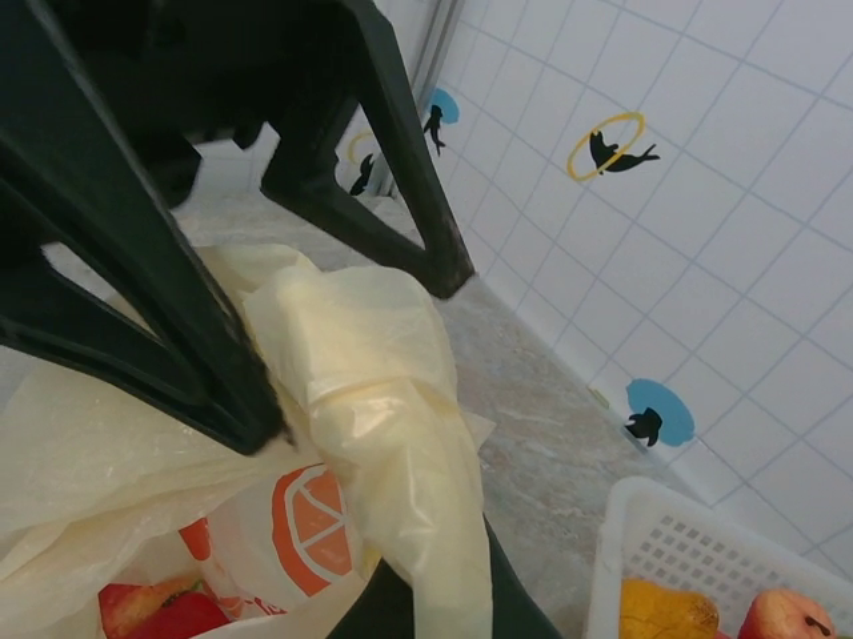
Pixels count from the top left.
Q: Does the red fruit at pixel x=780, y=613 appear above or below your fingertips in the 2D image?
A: below
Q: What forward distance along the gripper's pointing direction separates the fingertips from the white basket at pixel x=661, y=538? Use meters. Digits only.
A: 0.207
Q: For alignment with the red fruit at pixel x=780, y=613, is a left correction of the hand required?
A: no
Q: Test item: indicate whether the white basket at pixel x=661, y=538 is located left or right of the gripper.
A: right
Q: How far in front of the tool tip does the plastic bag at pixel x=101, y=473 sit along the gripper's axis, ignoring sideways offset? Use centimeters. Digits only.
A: 1.8
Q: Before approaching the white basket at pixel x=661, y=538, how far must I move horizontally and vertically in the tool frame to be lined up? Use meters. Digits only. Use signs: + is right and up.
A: (0.167, -0.242)
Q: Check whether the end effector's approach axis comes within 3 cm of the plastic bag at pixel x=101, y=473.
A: no
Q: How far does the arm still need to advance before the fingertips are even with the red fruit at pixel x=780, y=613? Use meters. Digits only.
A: 0.154
